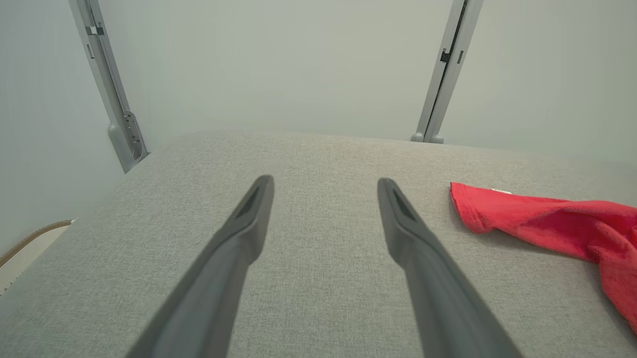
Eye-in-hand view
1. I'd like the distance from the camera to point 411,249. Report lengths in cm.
7.7 cm
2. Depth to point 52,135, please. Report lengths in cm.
57.2 cm
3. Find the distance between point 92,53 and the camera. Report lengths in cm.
66.1 cm
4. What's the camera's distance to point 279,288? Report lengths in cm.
23.9 cm
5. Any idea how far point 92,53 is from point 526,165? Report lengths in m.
1.050 m
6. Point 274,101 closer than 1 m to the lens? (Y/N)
Y
